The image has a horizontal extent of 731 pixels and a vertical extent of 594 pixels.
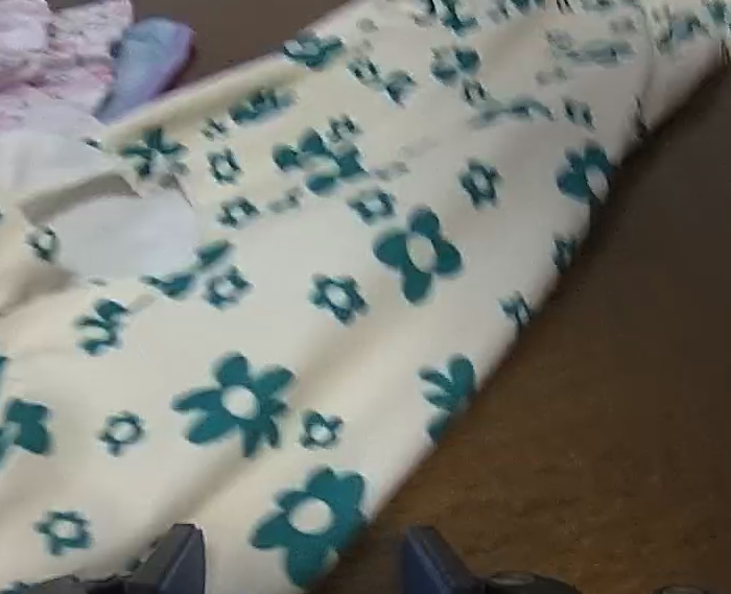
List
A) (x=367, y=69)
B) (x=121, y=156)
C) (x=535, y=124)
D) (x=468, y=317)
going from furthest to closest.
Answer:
(x=367, y=69)
(x=121, y=156)
(x=535, y=124)
(x=468, y=317)

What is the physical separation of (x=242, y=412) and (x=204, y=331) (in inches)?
1.19

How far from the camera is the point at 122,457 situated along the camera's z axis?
0.623 feet

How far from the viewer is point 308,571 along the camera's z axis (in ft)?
0.57

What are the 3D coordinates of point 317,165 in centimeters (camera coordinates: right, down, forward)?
(-1.8, -5.1, 29.9)

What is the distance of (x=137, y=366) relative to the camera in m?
0.21

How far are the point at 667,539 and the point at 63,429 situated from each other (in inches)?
6.28

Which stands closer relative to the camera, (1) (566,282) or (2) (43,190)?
(1) (566,282)

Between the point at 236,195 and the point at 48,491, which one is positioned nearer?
the point at 48,491

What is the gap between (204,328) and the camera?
21.6 cm

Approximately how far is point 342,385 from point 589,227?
115 millimetres

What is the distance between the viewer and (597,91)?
0.945ft

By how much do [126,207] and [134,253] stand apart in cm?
2.8

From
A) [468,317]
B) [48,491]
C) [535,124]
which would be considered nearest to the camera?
[48,491]

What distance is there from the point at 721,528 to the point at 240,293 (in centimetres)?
14.7

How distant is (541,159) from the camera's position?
25.6 centimetres

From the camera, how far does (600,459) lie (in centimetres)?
19.7

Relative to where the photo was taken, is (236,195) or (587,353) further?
(236,195)

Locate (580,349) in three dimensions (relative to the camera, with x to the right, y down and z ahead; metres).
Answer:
(0.064, 0.015, 0.226)

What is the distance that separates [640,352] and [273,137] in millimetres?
176

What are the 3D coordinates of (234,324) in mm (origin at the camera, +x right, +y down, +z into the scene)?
(-37, 7, 216)

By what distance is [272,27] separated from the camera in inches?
17.33

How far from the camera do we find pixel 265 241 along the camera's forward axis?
0.24 metres
